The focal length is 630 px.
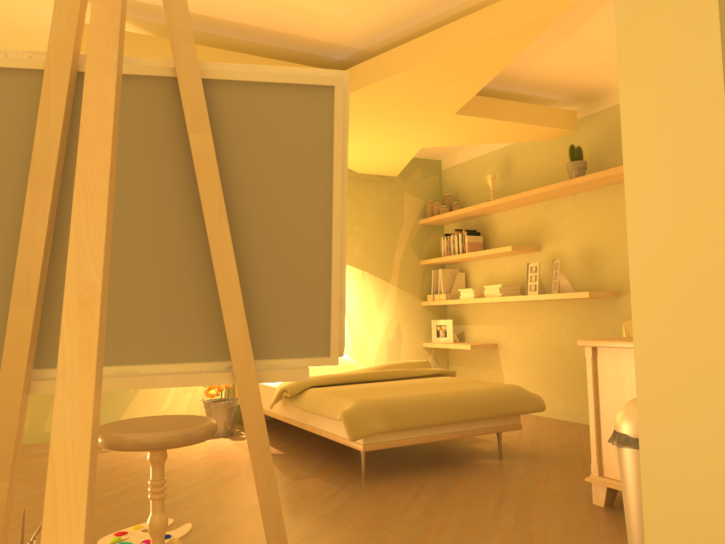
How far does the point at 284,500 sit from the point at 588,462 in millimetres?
1724

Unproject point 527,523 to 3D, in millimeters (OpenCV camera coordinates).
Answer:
(665, 1014, 2537)

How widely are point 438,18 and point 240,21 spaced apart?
1037 millimetres

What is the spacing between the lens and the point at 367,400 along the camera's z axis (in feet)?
10.5

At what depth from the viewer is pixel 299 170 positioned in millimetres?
1495

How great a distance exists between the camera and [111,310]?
1448 millimetres

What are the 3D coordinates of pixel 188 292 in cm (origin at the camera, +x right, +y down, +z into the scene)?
(-41, 5, 148)

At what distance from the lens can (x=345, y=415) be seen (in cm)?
312

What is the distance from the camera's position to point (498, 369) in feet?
18.2

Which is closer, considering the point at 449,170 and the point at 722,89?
the point at 722,89

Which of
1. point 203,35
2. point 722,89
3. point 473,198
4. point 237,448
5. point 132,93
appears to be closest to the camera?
point 132,93

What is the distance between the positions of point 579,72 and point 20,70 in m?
3.62

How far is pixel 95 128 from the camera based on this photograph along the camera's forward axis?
1.00 meters

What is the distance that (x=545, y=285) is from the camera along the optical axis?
5065 millimetres

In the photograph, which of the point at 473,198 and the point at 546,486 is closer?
the point at 546,486

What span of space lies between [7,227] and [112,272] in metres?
0.24

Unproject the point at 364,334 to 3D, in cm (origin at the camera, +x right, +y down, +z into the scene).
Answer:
(2, 58, 581)

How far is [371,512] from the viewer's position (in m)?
2.73

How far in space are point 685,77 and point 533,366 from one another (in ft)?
12.0

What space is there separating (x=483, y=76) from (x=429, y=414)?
6.11 ft

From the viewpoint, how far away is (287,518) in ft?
8.77

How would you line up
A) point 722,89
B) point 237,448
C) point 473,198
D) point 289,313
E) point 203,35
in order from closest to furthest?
point 289,313, point 722,89, point 203,35, point 237,448, point 473,198

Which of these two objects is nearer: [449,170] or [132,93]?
[132,93]
